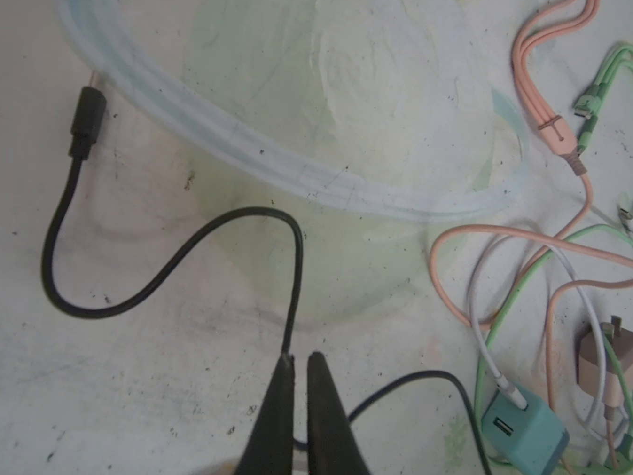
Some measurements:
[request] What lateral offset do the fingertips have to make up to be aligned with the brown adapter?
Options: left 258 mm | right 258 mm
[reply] right 258 mm
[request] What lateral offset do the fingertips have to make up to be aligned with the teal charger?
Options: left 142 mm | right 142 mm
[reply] right 142 mm
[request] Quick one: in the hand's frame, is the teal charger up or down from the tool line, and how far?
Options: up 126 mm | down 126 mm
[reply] down 126 mm
